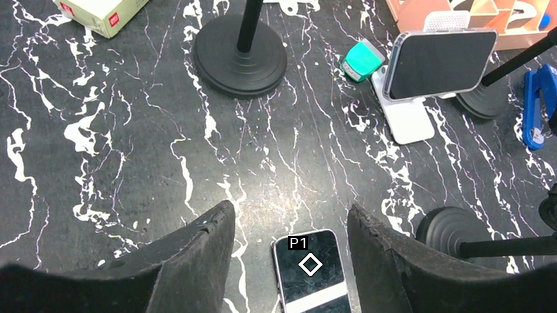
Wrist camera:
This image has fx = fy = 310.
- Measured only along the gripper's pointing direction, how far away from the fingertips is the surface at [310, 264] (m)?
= 0.05
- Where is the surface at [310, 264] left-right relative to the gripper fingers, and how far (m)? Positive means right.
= 0.02
